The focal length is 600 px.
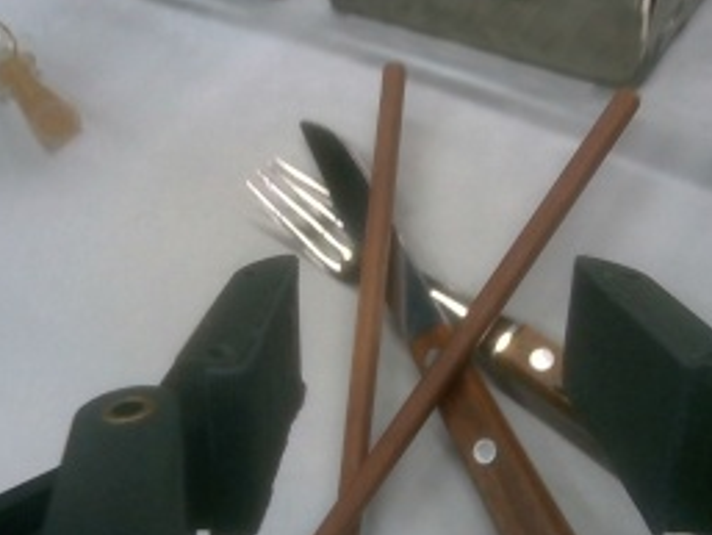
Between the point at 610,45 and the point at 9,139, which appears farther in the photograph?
the point at 9,139

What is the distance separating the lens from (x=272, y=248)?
213 millimetres

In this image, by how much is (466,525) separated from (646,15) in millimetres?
157

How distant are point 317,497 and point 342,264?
73 millimetres

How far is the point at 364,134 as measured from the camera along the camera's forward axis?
230 mm

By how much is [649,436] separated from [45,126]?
28.7cm

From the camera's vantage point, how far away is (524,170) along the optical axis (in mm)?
199

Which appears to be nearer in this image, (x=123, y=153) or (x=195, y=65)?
(x=123, y=153)

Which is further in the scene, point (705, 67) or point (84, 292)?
point (84, 292)

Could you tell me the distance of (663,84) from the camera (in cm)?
20.1

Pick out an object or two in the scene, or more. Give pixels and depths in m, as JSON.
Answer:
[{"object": "small wooden-handled spoon", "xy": [20, 84], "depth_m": 0.302}, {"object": "wooden-handled knife", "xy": [347, 187], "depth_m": 0.206}]

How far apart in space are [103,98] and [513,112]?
19.8 cm

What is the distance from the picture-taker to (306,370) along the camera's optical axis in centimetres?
18.3

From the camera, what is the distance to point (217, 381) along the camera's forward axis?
0.226 ft

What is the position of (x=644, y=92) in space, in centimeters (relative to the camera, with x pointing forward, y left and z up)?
(20.1, -9.9, 6.0)

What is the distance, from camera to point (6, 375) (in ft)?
0.71

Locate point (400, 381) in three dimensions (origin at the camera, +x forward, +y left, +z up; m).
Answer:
(0.172, -0.013, -0.032)

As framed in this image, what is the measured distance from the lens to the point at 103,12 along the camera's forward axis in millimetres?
341
